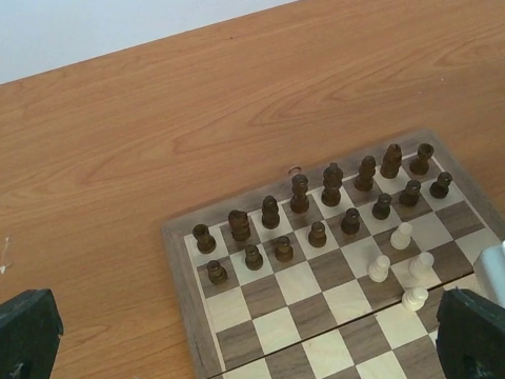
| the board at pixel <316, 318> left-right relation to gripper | Right |
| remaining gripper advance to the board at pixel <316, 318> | 0.17 m |
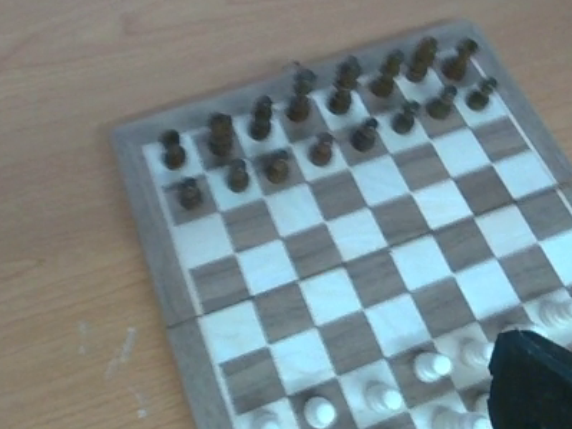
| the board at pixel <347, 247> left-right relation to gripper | Right |
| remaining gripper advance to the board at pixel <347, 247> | 0.23 m |
